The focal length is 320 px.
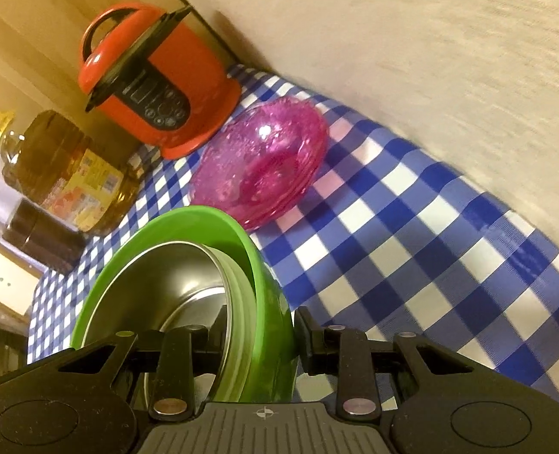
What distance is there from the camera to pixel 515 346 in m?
0.163

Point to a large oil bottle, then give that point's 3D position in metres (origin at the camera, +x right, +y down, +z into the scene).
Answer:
(66, 163), at (-0.371, -0.116, 0.470)

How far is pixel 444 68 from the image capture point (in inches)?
6.86

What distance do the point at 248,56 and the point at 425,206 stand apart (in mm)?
502

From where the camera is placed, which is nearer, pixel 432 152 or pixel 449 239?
pixel 449 239

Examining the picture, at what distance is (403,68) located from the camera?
217 millimetres

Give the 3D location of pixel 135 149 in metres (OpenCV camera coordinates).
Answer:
(-0.331, -0.182, 0.684)

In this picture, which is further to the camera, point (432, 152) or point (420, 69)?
point (432, 152)

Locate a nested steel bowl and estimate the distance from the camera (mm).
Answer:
(162, 278), 166 mm

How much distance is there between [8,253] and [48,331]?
0.988m

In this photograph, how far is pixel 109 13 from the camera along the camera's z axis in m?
0.383

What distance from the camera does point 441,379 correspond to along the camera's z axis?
0.062m

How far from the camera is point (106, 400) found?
0.172 ft

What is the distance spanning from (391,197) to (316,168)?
0.245 ft

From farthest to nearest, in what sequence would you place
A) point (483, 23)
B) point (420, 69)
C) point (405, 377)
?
1. point (420, 69)
2. point (483, 23)
3. point (405, 377)

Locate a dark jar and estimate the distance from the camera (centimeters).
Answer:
[41,235], 56.3 centimeters

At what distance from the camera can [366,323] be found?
23.7cm

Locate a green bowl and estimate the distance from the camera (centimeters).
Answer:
(188, 222), 16.7 centimeters

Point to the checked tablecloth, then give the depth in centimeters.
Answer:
(415, 240), 24.8 centimeters

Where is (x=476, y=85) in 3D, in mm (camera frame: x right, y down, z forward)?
(122, -88, 158)

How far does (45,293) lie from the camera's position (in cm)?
67.2

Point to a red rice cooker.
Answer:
(162, 84)

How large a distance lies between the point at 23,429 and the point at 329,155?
0.354 meters
